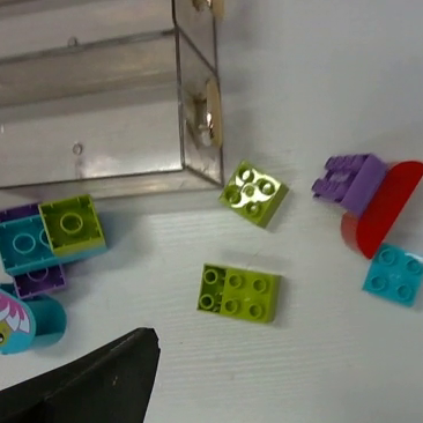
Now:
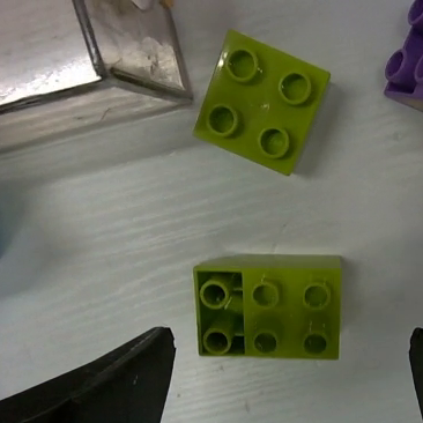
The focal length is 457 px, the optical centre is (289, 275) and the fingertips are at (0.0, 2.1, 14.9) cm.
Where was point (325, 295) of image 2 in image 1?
[263, 285]
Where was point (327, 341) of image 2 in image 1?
[260, 310]
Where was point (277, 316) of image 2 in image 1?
[239, 293]
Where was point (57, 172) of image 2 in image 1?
[152, 211]
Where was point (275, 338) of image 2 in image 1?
[235, 304]
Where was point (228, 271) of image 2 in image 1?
[220, 266]
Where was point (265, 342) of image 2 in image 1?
[230, 305]
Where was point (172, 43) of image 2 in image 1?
[219, 161]
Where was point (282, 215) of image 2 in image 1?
[255, 248]
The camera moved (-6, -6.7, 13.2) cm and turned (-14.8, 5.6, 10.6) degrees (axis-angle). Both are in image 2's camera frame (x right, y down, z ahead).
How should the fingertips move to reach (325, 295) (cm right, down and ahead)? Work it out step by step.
In image 1: (263, 285)
Lens distortion: small
With the camera's turn undone = (263, 285) rotated by (14.8, -5.6, -10.6) degrees = (208, 174)
Shift in y = 174 - 295 = -121 px
Pixels from centre = 174 - 275 = -101 px
Depth = (focal length * move down - pixels from centre * move ahead) / shift = (457 * (-6.7) - (-101) * 13.2) / (-121) = (-3061.9 - (-1333.2)) / (-121) = -1728.7 / (-121) = 14.3 cm
Right of the camera = (x - centre x) * depth / focal length = (325 - 289) * 14.3 / 457 = 1.1 cm
Down from the camera = (y - centre y) * depth / focal length = (295 - 275) * 14.3 / 457 = 0.6 cm
From the fingertips = (right, down, depth) - fingertips = (1.1, 0.6, 14.3) - (0.0, 2.1, 14.9) = (1.1, -1.5, -0.6) cm
Is that point where the fingertips would close? maybe
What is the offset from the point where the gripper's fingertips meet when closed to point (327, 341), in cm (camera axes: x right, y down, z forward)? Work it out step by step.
In image 1: (260, 310)
Lens distortion: small
With the camera's turn undone = (260, 310) rotated by (14.8, -5.6, -10.6) degrees = (210, 200)
Shift in y = 200 - 341 = -141 px
Pixels from centre = 200 - 275 = -75 px
Depth = (focal length * move down - pixels from centre * move ahead) / shift = (457 * (-6.7) - (-75) * 13.2) / (-141) = (-3061.9 - (-990)) / (-141) = -2071.9 / (-141) = 14.7 cm
Right of the camera = (x - centre x) * depth / focal length = (327 - 289) * 14.7 / 457 = 1.2 cm
Down from the camera = (y - centre y) * depth / focal length = (341 - 275) * 14.7 / 457 = 2.1 cm
From the fingertips = (right, down, depth) - fingertips = (1.2, 2.1, 14.7) - (0.0, 2.1, 14.9) = (1.2, 0.0, -0.2) cm
Is that point where the fingertips would close? yes
